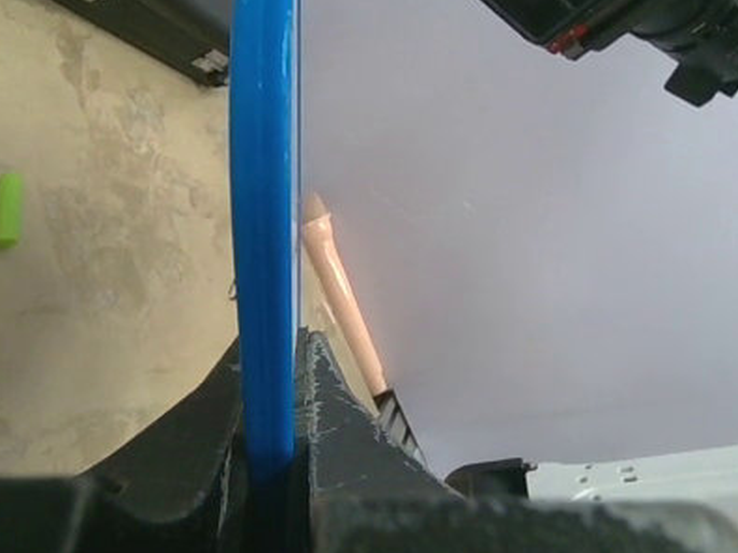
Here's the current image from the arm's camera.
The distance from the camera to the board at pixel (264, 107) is 7 centimeters.
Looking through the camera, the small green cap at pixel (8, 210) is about 35 centimeters away.
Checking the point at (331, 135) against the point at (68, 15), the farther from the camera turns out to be the point at (331, 135).
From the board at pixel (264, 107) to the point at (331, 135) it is 73 centimeters.
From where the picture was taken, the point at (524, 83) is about 74 centimeters away.
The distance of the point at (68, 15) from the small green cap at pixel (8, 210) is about 20 centimeters.
